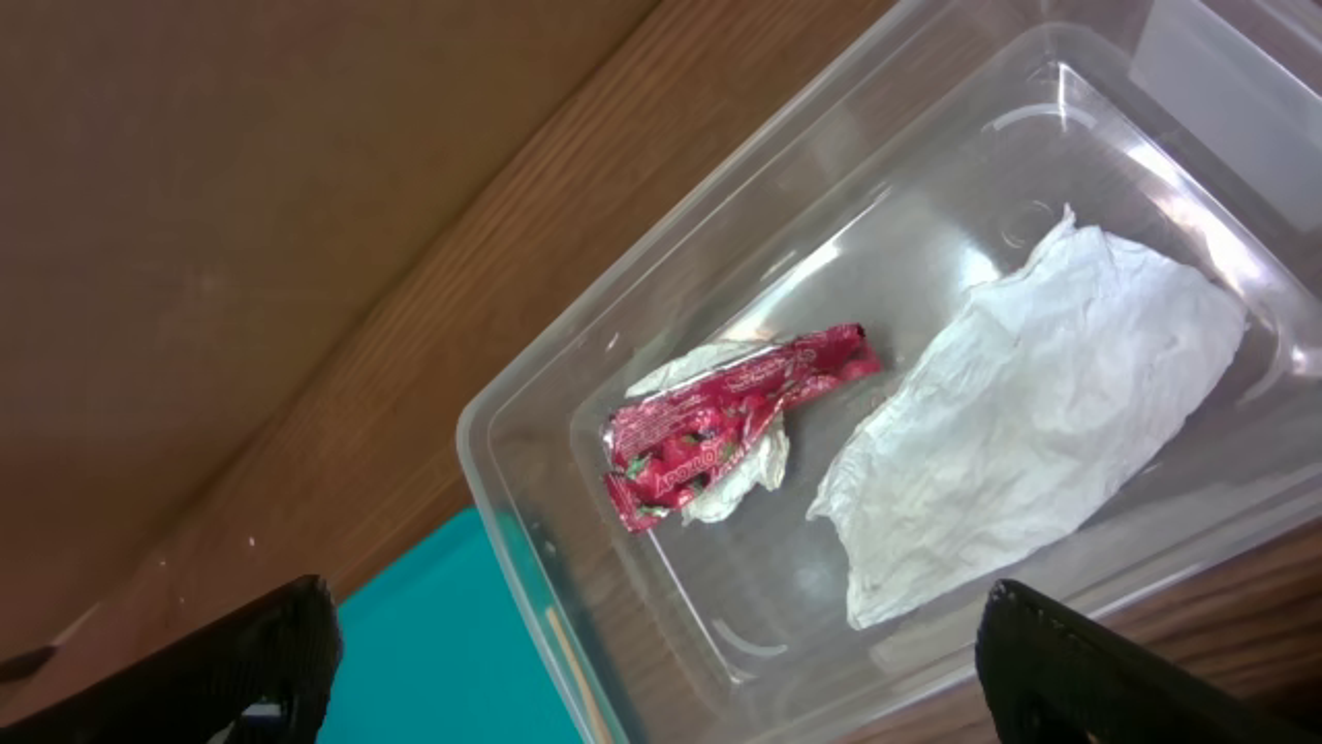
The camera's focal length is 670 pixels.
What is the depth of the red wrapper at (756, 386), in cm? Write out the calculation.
Physical size ≈ 13.3 cm
Opposite edges: (608, 486), (849, 325)
Size in pixels = sqrt((849 - 608)^2 + (486 - 325)^2) = 290 px
Distance = focal length * physical size / size in pixels = 670 * 13.3 / 290 = 30.7 cm
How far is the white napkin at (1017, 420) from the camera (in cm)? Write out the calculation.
Physical size ≈ 18.6 cm
Opposite edges: (847, 604), (1168, 259)
Size in pixels = sqrt((1168 - 847)^2 + (604 - 259)^2) = 471 px
Distance = focal length * physical size / size in pixels = 670 * 18.6 / 471 = 26.5 cm
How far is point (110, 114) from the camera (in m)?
0.307
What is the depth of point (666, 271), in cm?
30.0
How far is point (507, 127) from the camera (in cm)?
43.2
